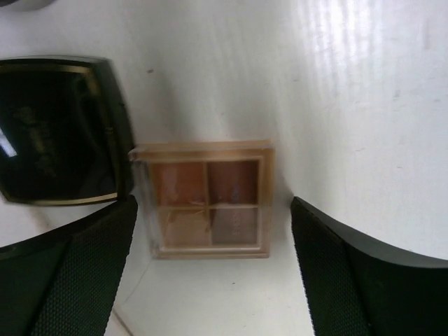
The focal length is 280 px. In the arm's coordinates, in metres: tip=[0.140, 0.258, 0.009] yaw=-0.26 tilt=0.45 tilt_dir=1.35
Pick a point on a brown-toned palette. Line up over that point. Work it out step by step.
Brown-toned palette: at (208, 190)
Going straight down, the gripper lands at: (212, 202)
Error right in the picture ≈ -0.002 m
Error up in the picture ≈ 0.010 m
Picture right, in the arm's axes = (cos(yaw), sin(yaw)) = (cos(-0.26), sin(-0.26)) = (0.966, -0.257)
Picture up, in the arm's axes = (-sin(yaw), cos(yaw)) = (0.257, 0.966)
Move = error right × picture right + error up × picture up = -0.002 × (0.966, -0.257) + 0.010 × (0.257, 0.966) = (0.001, 0.010) m
Goal = tip + move = (0.140, 0.258) + (0.001, 0.010) = (0.141, 0.268) m
Length of the move = √(0.001² + 0.010²) = 0.010 m
Lined up to begin with (within 0.02 m)? 0.010 < 0.02, so yes
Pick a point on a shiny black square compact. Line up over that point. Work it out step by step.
Shiny black square compact: at (66, 133)
Going straight down, the gripper lands at: (212, 202)
Error right in the picture ≈ -0.061 m
Error up in the picture ≈ 0.044 m
Picture right, in the arm's axes = (cos(yaw), sin(yaw)) = (cos(-0.26), sin(-0.26)) = (0.966, -0.257)
Picture up, in the arm's axes = (-sin(yaw), cos(yaw)) = (0.257, 0.966)
Move = error right × picture right + error up × picture up = -0.061 × (0.966, -0.257) + 0.044 × (0.257, 0.966) = (-0.048, 0.058) m
Goal = tip + move = (0.140, 0.258) + (-0.048, 0.058) = (0.092, 0.316) m
Length of the move = √((-0.048)² + 0.058²) = 0.075 m
Lined up to begin with (within 0.02 m)? 0.075 ≥ 0.02, so no
